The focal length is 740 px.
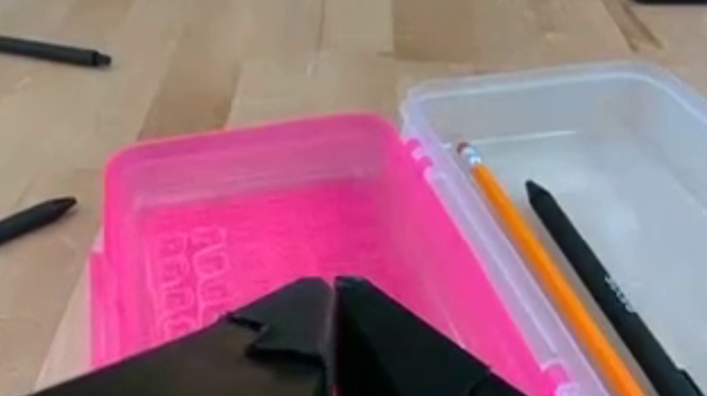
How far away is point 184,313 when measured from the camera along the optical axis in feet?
0.939

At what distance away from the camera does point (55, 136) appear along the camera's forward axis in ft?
1.268

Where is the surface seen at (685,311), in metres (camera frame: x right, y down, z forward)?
(0.124, 0.043, 0.301)

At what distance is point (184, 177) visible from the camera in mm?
334

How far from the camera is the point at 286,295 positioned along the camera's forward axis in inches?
3.68

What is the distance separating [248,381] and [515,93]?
322mm

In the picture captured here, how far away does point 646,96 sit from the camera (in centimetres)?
37.2

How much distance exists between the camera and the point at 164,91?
426 millimetres

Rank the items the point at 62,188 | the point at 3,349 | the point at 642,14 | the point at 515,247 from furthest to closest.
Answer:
1. the point at 642,14
2. the point at 62,188
3. the point at 515,247
4. the point at 3,349

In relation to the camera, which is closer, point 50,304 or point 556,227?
point 50,304

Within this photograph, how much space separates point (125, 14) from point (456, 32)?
23.0cm

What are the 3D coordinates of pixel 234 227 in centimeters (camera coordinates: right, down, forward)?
(-5.4, 1.3, 32.7)

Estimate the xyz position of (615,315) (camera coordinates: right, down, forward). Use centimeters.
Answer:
(9.5, 4.4, 29.2)

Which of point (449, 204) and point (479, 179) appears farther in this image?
point (479, 179)

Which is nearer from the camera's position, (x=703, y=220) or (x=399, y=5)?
(x=703, y=220)

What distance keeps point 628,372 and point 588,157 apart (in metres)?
0.128

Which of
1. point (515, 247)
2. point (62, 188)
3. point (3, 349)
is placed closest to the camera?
point (3, 349)

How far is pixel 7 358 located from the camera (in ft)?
0.878

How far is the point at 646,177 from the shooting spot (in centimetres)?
36.4

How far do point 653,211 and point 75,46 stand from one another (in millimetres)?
356

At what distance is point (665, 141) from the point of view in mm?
368

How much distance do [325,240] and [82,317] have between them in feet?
0.354

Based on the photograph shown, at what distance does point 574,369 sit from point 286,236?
126 mm
